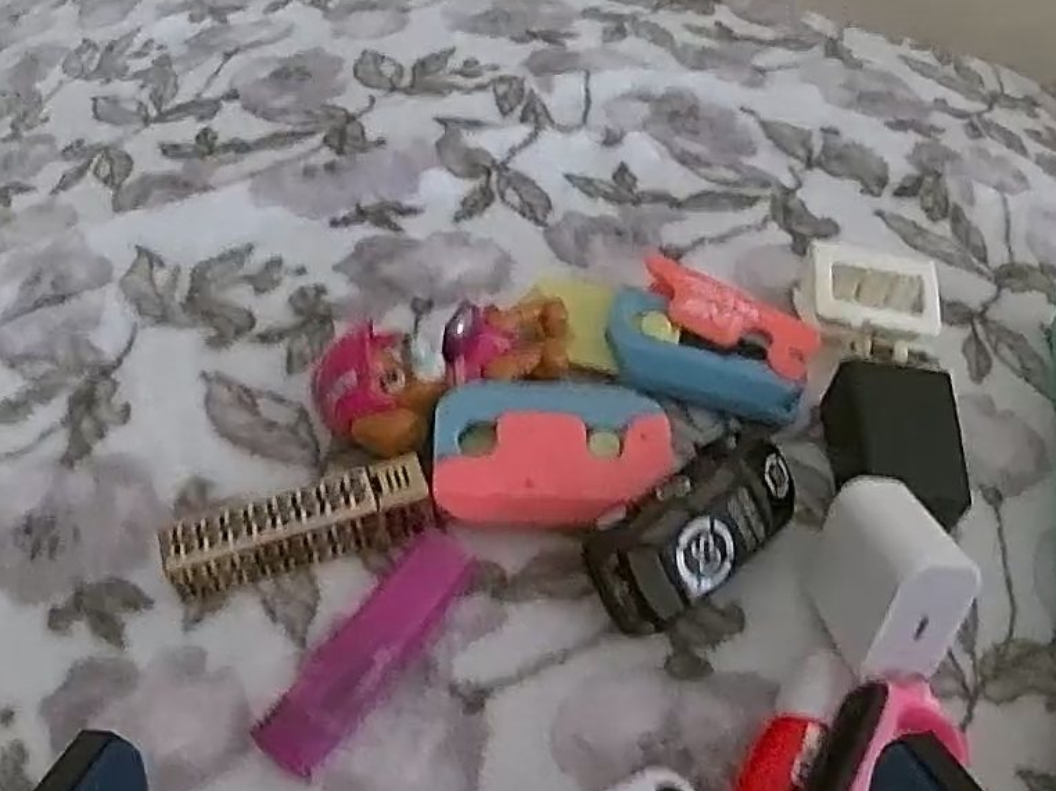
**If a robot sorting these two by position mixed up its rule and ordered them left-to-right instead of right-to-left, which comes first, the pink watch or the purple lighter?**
the purple lighter

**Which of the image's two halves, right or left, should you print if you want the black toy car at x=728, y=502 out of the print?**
left

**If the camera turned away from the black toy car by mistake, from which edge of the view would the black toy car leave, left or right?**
right

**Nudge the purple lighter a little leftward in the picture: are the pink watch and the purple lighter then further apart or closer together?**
further apart

